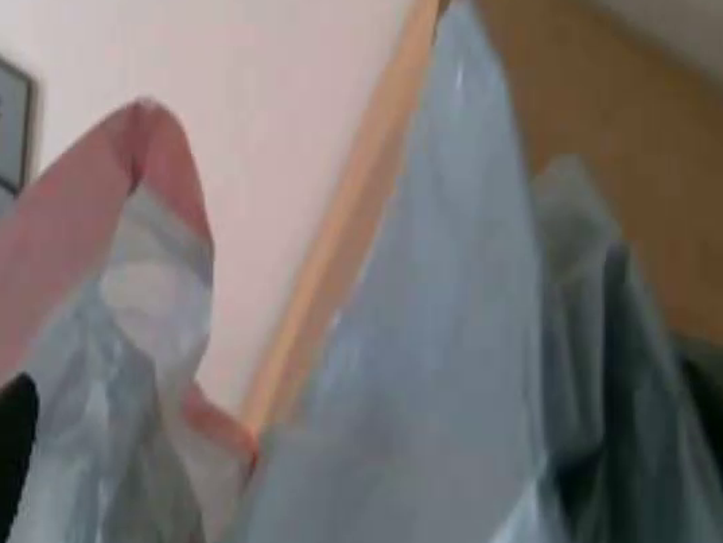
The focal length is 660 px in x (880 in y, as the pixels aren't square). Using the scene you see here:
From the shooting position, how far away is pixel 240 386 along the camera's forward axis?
0.60 meters

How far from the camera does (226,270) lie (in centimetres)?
54.3

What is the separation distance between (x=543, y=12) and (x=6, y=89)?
15.74 inches

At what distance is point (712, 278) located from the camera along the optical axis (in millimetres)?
288

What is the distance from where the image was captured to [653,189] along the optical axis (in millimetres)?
309

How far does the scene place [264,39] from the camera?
440mm

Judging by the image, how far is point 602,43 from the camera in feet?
1.25

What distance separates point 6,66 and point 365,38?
287 millimetres

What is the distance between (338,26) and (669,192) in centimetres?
21.1

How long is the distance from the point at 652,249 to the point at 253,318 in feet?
1.16

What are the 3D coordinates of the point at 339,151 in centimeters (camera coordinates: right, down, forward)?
(-1.7, -6.4, 47.3)

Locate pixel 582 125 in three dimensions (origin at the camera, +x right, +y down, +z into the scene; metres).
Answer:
(0.097, -0.049, 0.311)

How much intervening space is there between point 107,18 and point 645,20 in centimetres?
34.9

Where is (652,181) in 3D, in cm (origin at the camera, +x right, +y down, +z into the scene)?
(12.6, -3.0, 31.1)

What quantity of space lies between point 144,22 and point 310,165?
14.2 cm

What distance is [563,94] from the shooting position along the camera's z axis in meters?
0.32

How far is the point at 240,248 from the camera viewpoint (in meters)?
0.53

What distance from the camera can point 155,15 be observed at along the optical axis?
1.455 ft
